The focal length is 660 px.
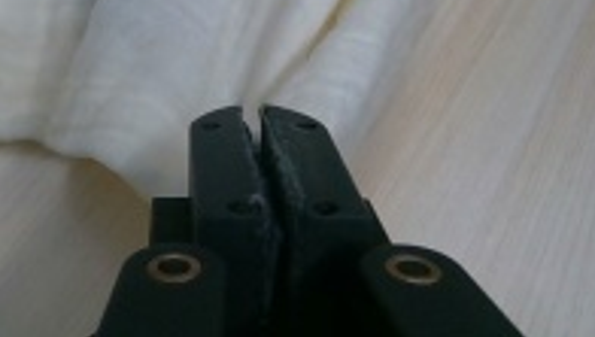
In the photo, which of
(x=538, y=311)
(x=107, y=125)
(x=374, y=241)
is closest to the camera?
(x=374, y=241)

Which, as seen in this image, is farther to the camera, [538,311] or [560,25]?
[560,25]

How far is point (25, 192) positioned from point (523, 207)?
11.6 centimetres

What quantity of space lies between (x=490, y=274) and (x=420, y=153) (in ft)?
0.103

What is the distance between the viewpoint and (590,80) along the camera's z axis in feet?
0.613

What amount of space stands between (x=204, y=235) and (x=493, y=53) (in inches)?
4.96

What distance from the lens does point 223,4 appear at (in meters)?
0.139

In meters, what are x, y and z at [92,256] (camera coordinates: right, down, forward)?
(-0.043, 0.019, 0.136)

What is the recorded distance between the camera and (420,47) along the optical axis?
17.6 centimetres

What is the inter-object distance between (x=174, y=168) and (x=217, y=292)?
0.056 meters

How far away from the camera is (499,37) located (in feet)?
0.603

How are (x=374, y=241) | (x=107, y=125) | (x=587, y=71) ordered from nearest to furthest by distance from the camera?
(x=374, y=241)
(x=107, y=125)
(x=587, y=71)

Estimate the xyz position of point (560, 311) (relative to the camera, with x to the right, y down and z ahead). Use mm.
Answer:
(57, 31, 161)

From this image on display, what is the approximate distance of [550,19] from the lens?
0.191 m

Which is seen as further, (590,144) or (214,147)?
(590,144)

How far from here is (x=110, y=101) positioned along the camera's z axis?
0.400ft

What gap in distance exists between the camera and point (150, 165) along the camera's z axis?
120mm

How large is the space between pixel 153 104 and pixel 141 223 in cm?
3.0

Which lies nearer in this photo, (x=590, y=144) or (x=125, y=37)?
(x=125, y=37)

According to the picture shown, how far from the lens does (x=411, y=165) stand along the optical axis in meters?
0.163

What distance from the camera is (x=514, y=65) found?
0.182 meters

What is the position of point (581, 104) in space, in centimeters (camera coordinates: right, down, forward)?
(7.2, -1.7, 18.3)
